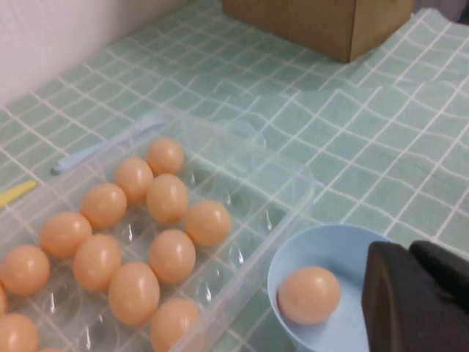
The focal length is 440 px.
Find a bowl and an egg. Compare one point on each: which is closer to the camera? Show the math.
Bowl: pixel (330, 240), depth ~ 40.1 cm
Egg: pixel (308, 295), depth ~ 35.4 cm
Depths: 35.4 < 40.1
Closer to the camera: egg
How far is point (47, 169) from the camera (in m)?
0.60
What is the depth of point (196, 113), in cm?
65.0
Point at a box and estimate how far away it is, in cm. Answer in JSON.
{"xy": [287, 184], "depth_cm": 48.1}
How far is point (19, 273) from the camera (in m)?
0.42
